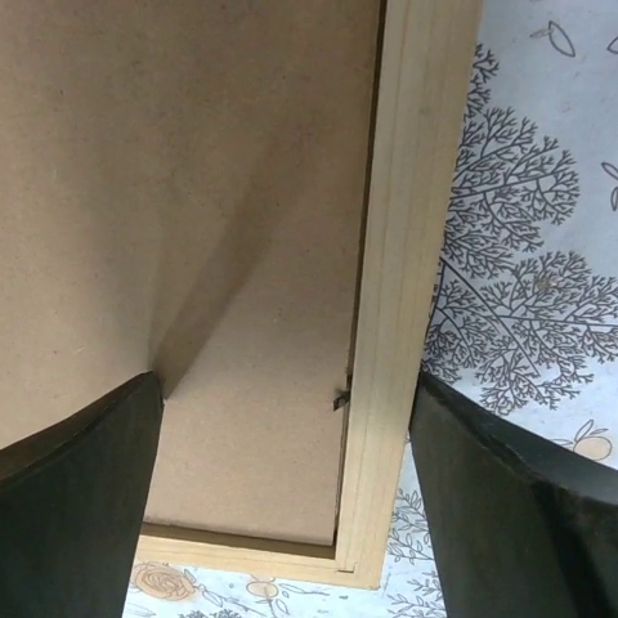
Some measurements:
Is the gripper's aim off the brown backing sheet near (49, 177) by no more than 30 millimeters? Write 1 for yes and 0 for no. 0
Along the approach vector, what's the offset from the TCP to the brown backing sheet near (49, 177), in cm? About 2.2 centimeters.
